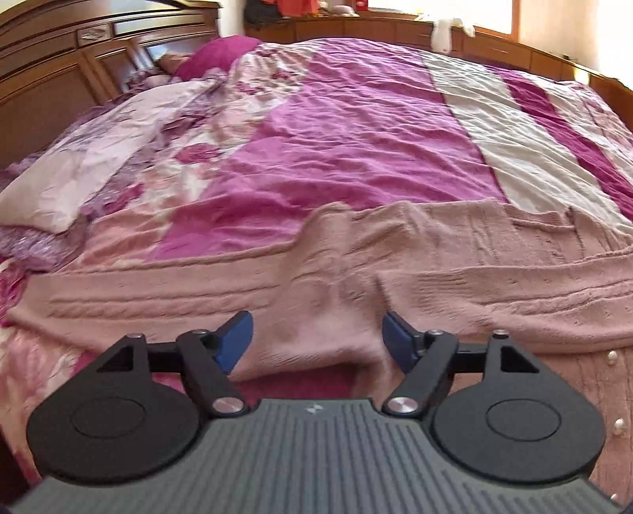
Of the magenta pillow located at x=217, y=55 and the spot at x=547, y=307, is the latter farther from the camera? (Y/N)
N.
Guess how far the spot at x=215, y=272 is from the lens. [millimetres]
264 millimetres.
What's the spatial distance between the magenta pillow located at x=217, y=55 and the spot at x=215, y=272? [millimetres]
1015 millimetres.
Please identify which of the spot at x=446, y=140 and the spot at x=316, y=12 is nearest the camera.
The spot at x=446, y=140.
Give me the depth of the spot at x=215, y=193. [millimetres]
364 millimetres.
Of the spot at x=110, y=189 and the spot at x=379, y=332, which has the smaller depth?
The spot at x=379, y=332.
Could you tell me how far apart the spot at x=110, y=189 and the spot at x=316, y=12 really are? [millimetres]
2247 millimetres.
